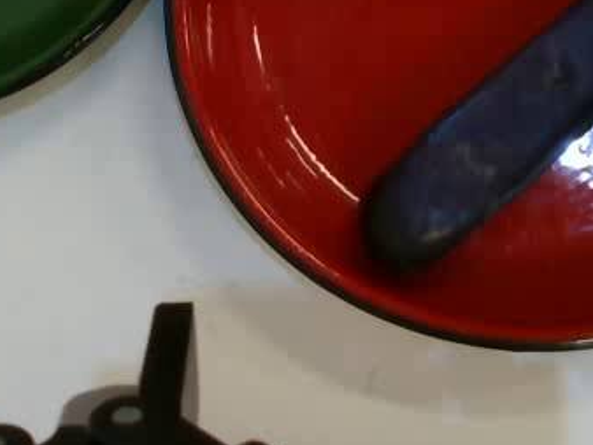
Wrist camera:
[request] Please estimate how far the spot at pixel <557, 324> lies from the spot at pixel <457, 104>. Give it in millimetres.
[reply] Around 79 mm, point to point.
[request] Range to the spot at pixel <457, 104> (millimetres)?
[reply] Its depth is about 362 mm.
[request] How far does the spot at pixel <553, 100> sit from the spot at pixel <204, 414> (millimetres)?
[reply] Around 168 mm, point to point.
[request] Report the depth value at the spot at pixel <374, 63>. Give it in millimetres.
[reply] That's 391 mm.
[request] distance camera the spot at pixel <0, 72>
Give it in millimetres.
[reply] Its depth is about 388 mm.
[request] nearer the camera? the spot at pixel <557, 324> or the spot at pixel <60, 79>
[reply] Going with the spot at pixel <557, 324>.
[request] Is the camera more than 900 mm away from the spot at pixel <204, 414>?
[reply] no
